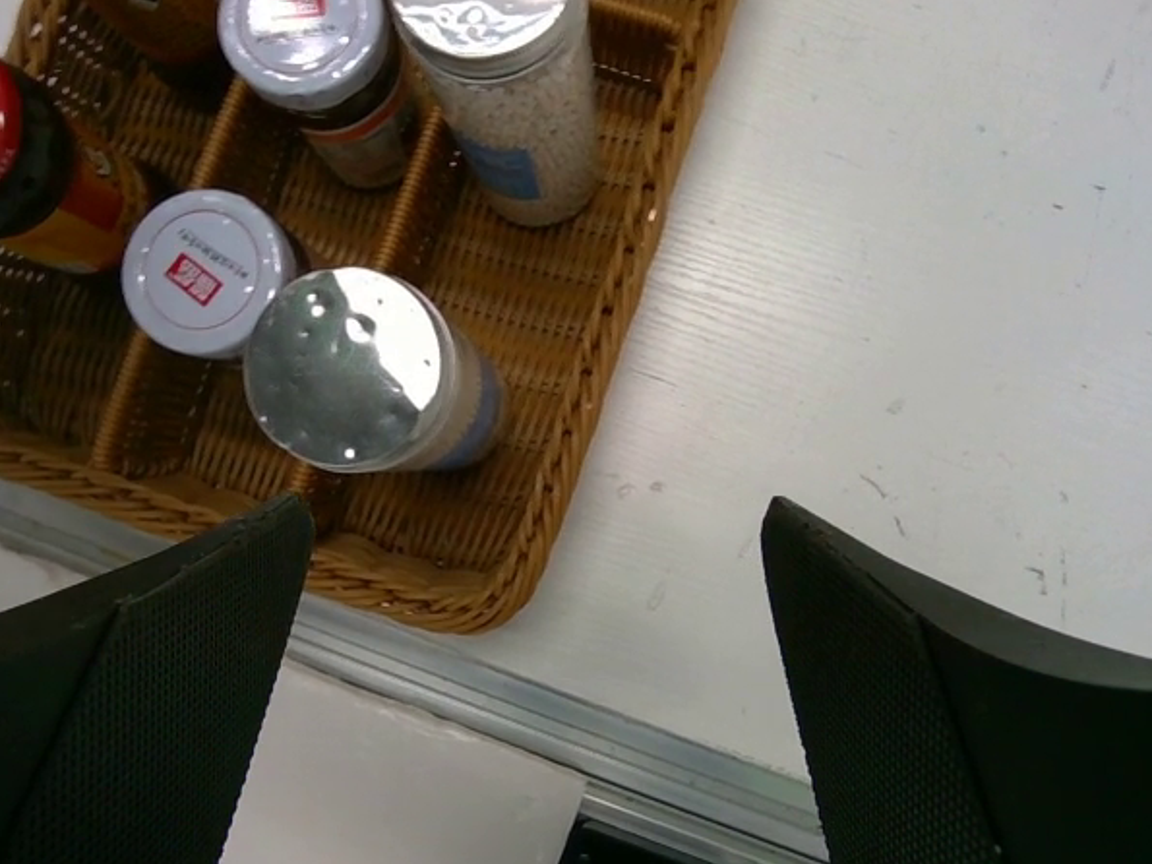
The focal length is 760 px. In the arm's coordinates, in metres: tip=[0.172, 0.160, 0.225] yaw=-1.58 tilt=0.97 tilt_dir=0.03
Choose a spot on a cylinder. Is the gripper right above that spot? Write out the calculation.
Cylinder: at (353, 370)
Going straight down, the gripper lands at: (583, 499)
Error right in the image ≈ -0.056 m
Error up in the image ≈ 0.036 m
Image right, in the arm's axes = (cos(yaw), sin(yaw)) = (cos(-1.58), sin(-1.58)) = (-0.009, -1.000)
Image up, in the arm's axes = (-sin(yaw), cos(yaw)) = (1.000, -0.009)
Move = error right × image right + error up × image up = -0.056 × (-0.009, -1.000) + 0.036 × (1.000, -0.009) = (0.037, 0.056) m
Target = tip + move = (0.172, 0.160) + (0.037, 0.056) = (0.209, 0.216) m
Length of the move = √(0.037² + 0.056²) = 0.067 m
Lined up (within 0.02 m)? 0.067 ≥ 0.02, so no
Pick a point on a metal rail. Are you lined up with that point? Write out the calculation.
Metal rail: at (680, 768)
Going straight down, the gripper lands at: (583, 499)
Error right in the image ≈ 0.046 m
Error up in the image ≈ -0.126 m
Image right, in the arm's axes = (cos(yaw), sin(yaw)) = (cos(-1.58), sin(-1.58)) = (-0.009, -1.000)
Image up, in the arm's axes = (-sin(yaw), cos(yaw)) = (1.000, -0.009)
Move = error right × image right + error up × image up = 0.046 × (-0.009, -1.000) + (-0.126) × (1.000, -0.009) = (-0.126, -0.045) m
Target = tip + move = (0.172, 0.160) + (-0.126, -0.045) = (0.046, 0.115) m
Length of the move = √((-0.126)² + (-0.045)²) = 0.134 m
Lined up (within 0.02 m)? 0.134 ≥ 0.02, so no
